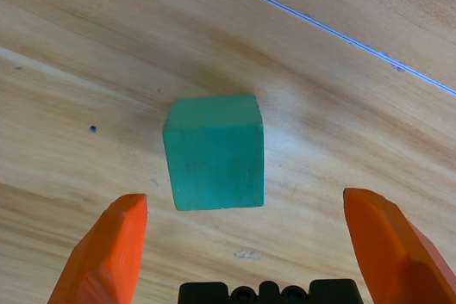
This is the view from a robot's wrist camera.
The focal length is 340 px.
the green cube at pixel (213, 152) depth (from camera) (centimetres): 14
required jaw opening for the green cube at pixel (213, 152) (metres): 0.04
